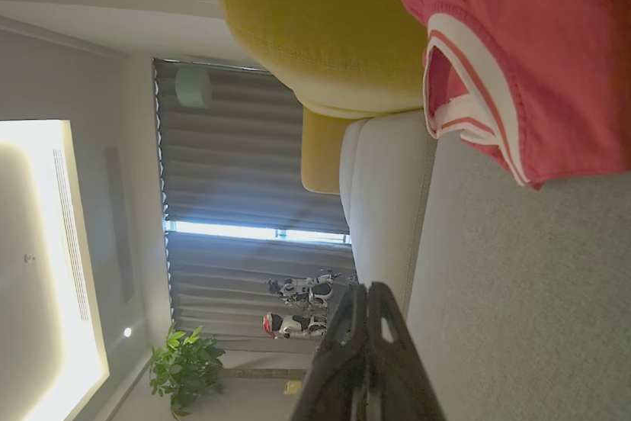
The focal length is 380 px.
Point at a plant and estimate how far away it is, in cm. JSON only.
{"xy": [185, 367], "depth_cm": 343.4}
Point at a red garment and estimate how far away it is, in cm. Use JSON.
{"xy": [531, 20], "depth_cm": 14.7}
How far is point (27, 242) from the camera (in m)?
2.56
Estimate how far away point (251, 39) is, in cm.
52.1
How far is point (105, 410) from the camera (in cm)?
332.6
